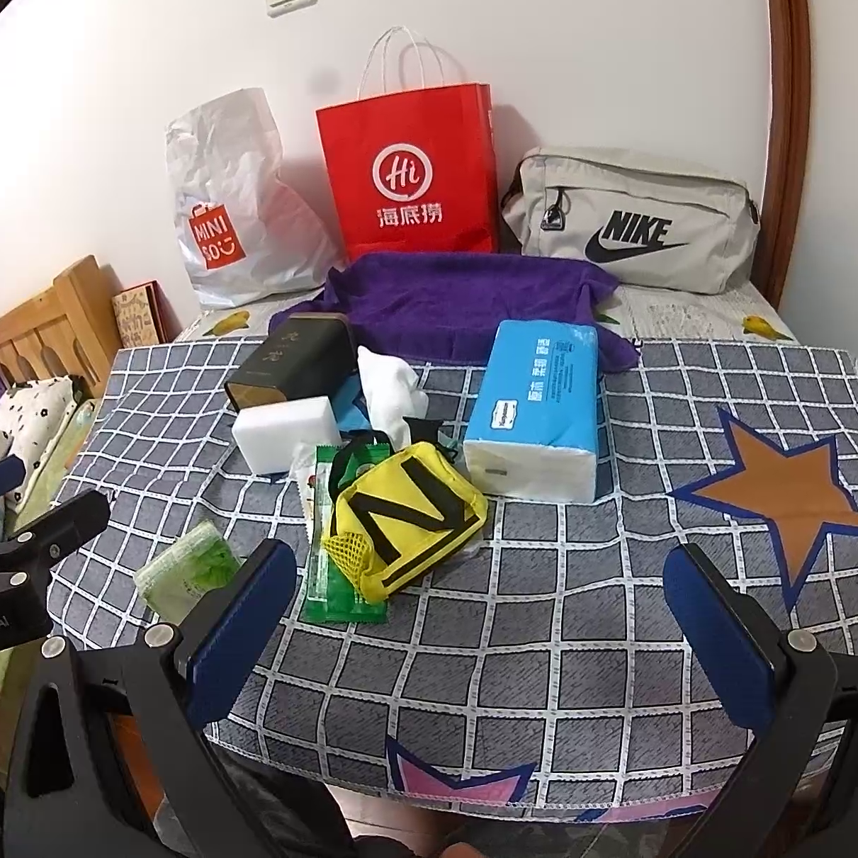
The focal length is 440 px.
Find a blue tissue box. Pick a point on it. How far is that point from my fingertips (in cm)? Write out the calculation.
Where the fingertips would meet: at (482, 538), depth ≈ 12.9 cm
Blue tissue box: at (531, 433), depth ≈ 28.0 cm
Ahead = object depth - fingertip depth = 28.0 - 12.9 = 15.1 cm
Right of the fingertips ≈ 3.3 cm
Down from the fingertips ≈ -2.7 cm
Distance = √(ahead² + right² + down²) = √(15.1² + 3.3² + (-2.7)²) = 15.7 cm
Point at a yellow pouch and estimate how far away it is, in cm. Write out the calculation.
Location: (408, 511)
Opposite edges: (335, 562), (462, 476)
Span in pixels = √((462 - 335)² + (562 - 476)²) = 153 px
True span ≈ 9.9 cm
Depth = focal length × true span / span in pixels = 440 × 9.9 / 153 = 28.5 cm
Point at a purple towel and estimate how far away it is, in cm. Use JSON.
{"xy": [412, 306], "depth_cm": 53.4}
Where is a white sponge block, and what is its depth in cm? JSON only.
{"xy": [266, 433], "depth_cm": 31.2}
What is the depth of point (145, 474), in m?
0.347
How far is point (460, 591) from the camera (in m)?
0.262
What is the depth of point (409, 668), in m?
0.221
